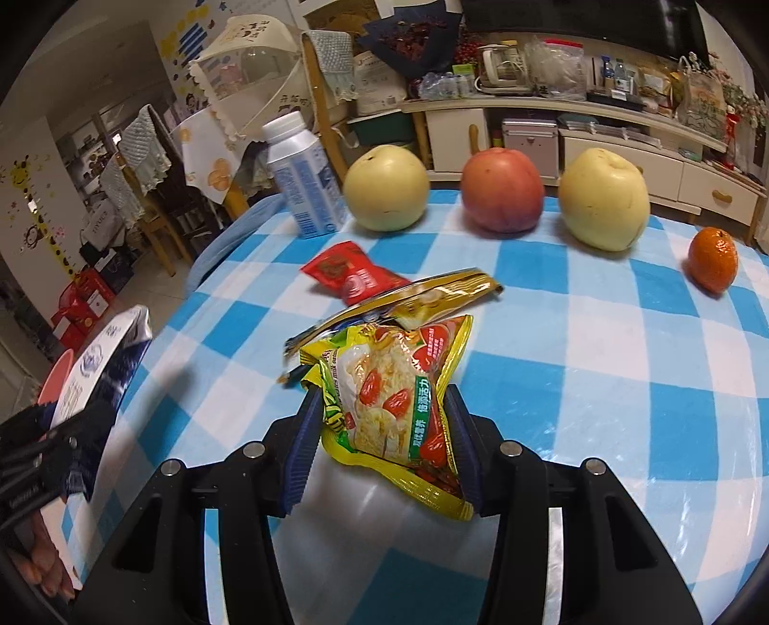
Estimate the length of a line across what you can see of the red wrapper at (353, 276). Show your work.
Actual span ≈ 3.5 cm
Edge pixels: (340, 297), (368, 256)
Span in pixels = √((368 − 340)² + (297 − 256)²) = 50 px
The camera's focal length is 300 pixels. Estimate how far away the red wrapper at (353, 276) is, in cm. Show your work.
Distance from the camera = focal length × actual span / span in pixels = 300 × 3.5 / 50 = 21.0 cm
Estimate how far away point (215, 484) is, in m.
0.062
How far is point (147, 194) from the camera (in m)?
1.041
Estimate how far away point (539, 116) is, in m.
0.837
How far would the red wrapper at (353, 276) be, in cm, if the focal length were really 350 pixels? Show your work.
Distance from the camera = focal length × actual span / span in pixels = 350 × 3.5 / 50 = 24.5 cm
